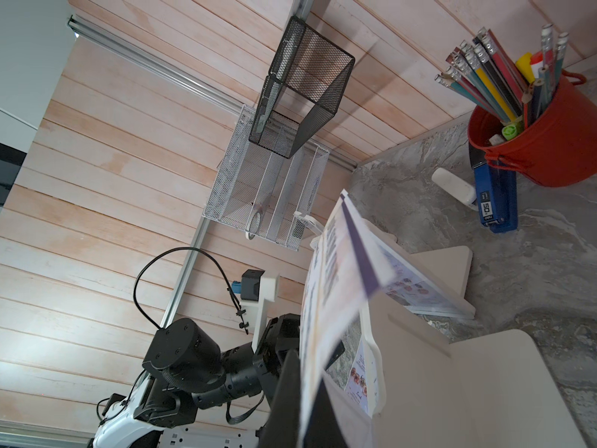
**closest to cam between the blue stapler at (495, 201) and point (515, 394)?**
point (515, 394)

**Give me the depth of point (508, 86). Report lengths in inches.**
roughly 10.9 in

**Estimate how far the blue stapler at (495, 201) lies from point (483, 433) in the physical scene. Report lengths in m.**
roughly 0.280 m

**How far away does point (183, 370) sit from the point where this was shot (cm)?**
roughly 28.6 cm

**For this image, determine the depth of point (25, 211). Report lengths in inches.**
roughly 28.0 in

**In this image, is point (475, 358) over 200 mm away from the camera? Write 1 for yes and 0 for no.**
1

